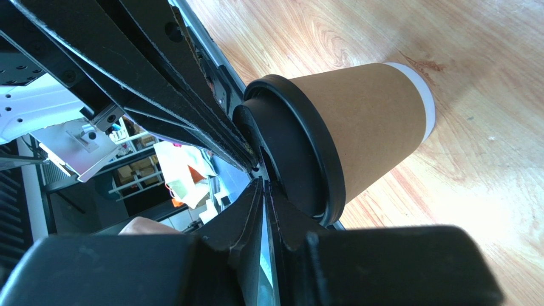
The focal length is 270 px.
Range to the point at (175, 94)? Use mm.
approximately 132 millimeters
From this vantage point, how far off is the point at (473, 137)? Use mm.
approximately 147 millimeters
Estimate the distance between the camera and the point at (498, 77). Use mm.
approximately 127 millimeters
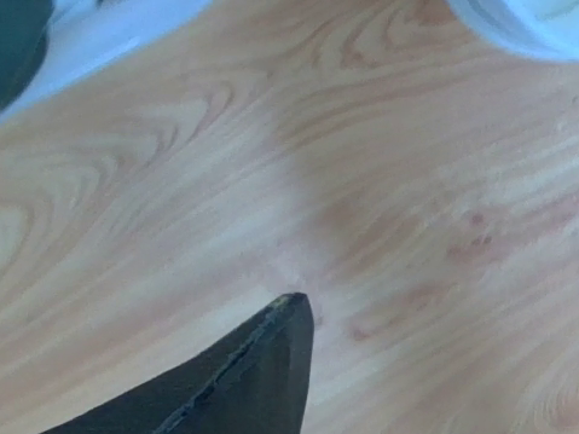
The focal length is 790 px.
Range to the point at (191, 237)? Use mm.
approximately 366 millimeters
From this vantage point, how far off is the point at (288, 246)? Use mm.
approximately 366 millimeters
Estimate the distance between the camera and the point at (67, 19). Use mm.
approximately 248 millimeters
